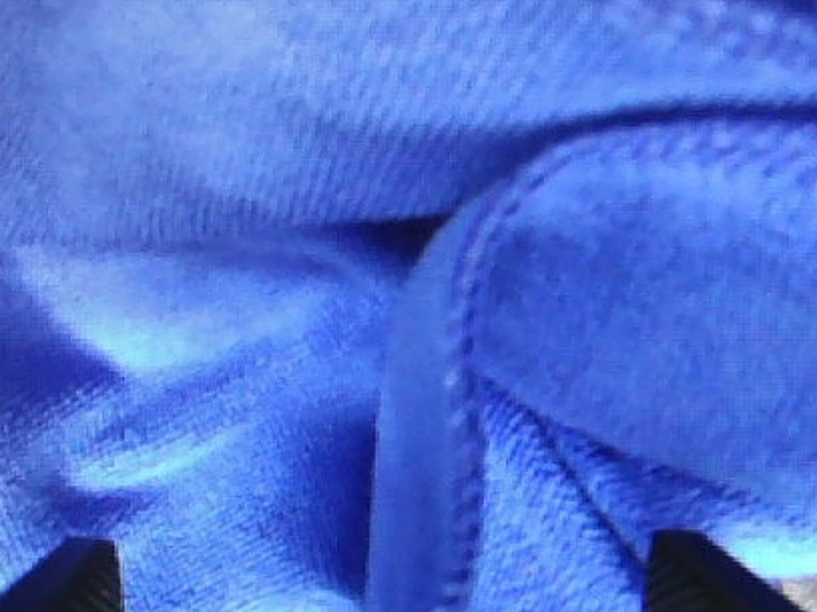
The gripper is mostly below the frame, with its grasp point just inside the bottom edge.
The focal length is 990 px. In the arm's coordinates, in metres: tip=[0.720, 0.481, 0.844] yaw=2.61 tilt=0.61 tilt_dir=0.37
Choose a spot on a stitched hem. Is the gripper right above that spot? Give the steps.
Stitched hem: at (422, 492)
Spot straight below the gripper: (377, 607)
Error right in the image ≈ 0.004 m
Error up in the image ≈ 0.025 m
Image right, in the arm's axes = (cos(yaw), sin(yaw)) = (cos(2.61), sin(2.61)) = (-0.862, 0.507)
Image up, in the arm's axes = (-sin(yaw), cos(yaw)) = (-0.507, -0.862)
Move = error right × image right + error up × image up = 0.004 × (-0.862, 0.507) + 0.025 × (-0.507, -0.862) = (-0.016, -0.020) m
New position = tip + move = (0.720, 0.481) + (-0.016, -0.020) = (0.704, 0.461) m
Distance to move = √((-0.016)² + (-0.020)²) = 0.026 m
Lined up (within 0.02 m)? 0.026 ≥ 0.02, so no
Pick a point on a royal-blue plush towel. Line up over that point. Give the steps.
Royal-blue plush towel: at (344, 211)
Spot straight below the gripper: (377, 607)
Error right in the image ≈ -0.013 m
Error up in the image ≈ 0.042 m
Image right, in the arm's axes = (cos(yaw), sin(yaw)) = (cos(2.61), sin(2.61)) = (-0.862, 0.507)
Image up, in the arm's axes = (-sin(yaw), cos(yaw)) = (-0.507, -0.862)
Move = error right × image right + error up × image up = -0.013 × (-0.862, 0.507) + 0.042 × (-0.507, -0.862) = (-0.010, -0.043) m
New position = tip + move = (0.720, 0.481) + (-0.010, -0.043) = (0.710, 0.438) m
Distance to move = √((-0.010)² + (-0.043)²) = 0.044 m
Already lined up (within 0.02 m)? 0.044 ≥ 0.02, so no
